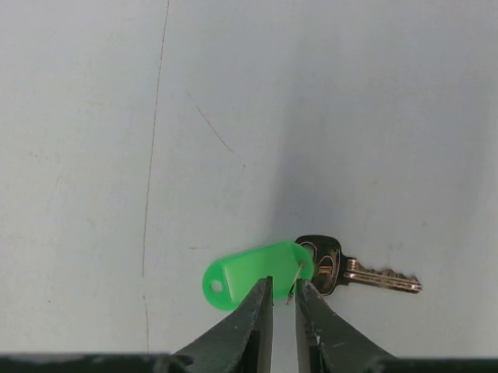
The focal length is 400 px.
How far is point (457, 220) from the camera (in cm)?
15.7
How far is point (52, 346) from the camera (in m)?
0.188
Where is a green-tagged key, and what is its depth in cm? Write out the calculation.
Position in the image: (231, 276)
Endpoints: (204, 289), (312, 262)
Size in pixels = √((312 - 204)² + (289 - 262)²) = 111 px
Actual size ≈ 4.9 cm
Distance = focal length × actual size / size in pixels = 400 × 4.9 / 111 = 17.7 cm
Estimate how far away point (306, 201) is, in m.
0.167
